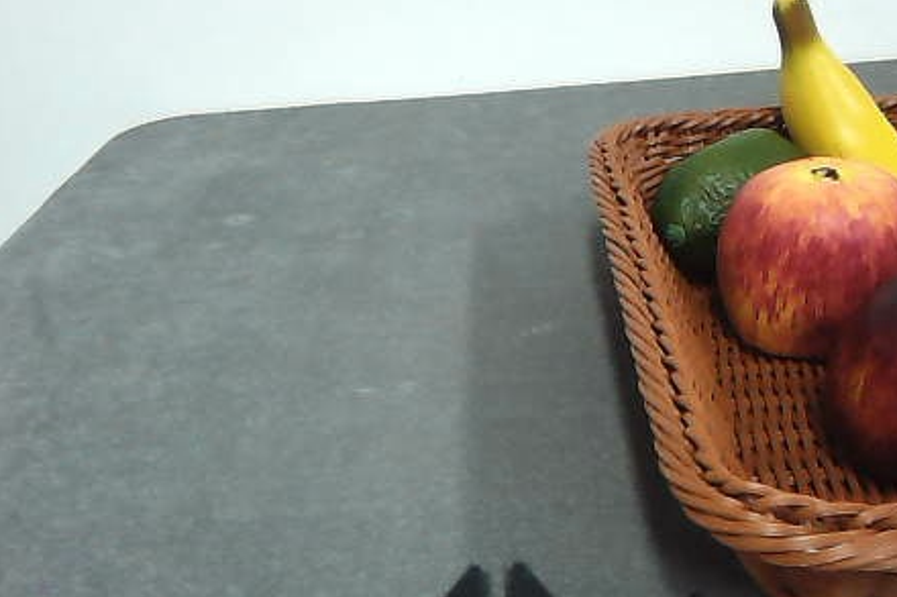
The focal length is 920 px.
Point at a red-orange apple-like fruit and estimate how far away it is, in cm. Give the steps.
Location: (820, 227)
Edge pixels: (817, 157), (817, 357)
Size in the image = 357 - 157 = 200 px
True size ≈ 7.2 cm
Distance = focal length · true size / size in the image = 920 · 7.2 / 200 = 33.1 cm
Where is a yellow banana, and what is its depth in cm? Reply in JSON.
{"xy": [834, 115], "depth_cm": 39.2}
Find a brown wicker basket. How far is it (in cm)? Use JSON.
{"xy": [853, 551], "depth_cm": 20.4}
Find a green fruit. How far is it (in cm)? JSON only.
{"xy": [698, 190], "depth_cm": 38.2}
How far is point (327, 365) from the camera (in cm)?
39.2
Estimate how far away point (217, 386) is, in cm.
38.5
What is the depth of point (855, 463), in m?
0.296
